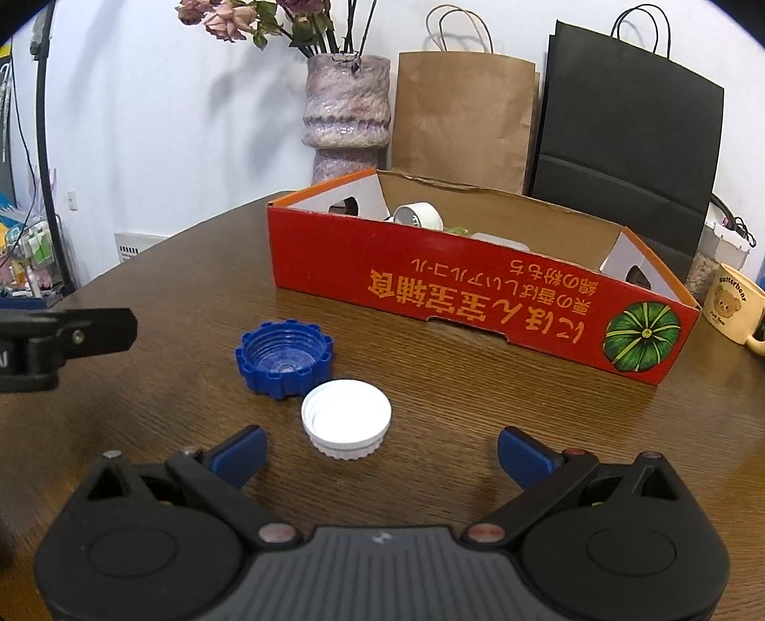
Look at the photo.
Gust hitting the red cardboard box at pixel (564, 298) on its outward-facing side: would it move left or right in the photo? Left.
If the image is split into two equal columns numbered 0 and 1 from the right, which holds the red cardboard box at pixel (564, 298), column 1 or column 0? Column 0.
